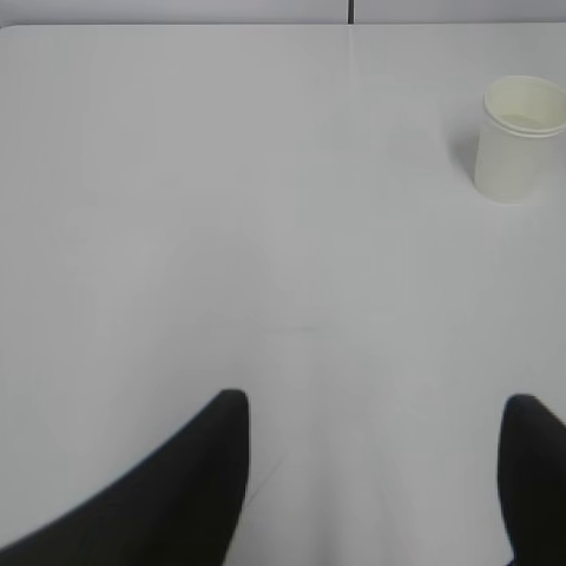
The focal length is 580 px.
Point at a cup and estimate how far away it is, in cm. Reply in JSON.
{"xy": [528, 111], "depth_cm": 48.1}
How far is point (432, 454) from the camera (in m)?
0.354
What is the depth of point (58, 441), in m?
0.345
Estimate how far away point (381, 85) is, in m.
0.604
